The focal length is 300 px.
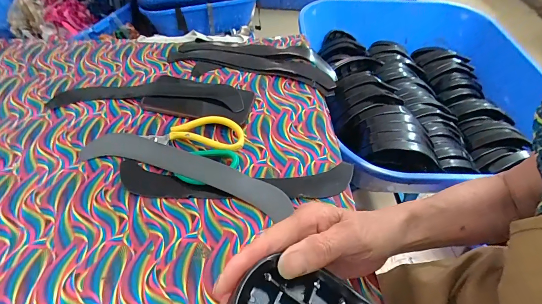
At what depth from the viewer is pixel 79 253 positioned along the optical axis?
12.64 inches

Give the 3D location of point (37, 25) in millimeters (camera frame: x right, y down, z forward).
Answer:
(-1211, -657, 1564)

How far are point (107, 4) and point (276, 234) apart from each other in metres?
1.95

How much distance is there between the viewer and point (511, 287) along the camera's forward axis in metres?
0.25

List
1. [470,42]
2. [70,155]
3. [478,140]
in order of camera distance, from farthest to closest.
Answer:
1. [470,42]
2. [478,140]
3. [70,155]

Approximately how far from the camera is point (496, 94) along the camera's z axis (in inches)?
29.13

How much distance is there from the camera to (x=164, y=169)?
38.6 cm

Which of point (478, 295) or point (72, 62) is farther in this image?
point (72, 62)

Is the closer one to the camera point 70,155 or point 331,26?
point 70,155

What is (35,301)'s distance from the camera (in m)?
0.29

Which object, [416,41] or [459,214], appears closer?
[459,214]

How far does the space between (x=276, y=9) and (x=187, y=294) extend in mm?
2555

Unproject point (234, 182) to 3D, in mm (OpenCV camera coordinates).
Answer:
(-44, 38, 370)

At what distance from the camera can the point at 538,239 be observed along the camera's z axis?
0.23 meters

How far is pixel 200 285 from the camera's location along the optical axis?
0.30m

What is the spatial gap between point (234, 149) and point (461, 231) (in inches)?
10.85

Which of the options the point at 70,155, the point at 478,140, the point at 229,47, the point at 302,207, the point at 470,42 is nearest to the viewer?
the point at 302,207

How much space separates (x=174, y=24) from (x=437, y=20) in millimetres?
1272

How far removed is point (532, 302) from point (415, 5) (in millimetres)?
949

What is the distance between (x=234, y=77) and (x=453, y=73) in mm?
601

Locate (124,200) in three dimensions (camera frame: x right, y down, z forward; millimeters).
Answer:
(-176, 58, 363)

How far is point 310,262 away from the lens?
0.692 ft

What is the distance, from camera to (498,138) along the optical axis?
2.118ft
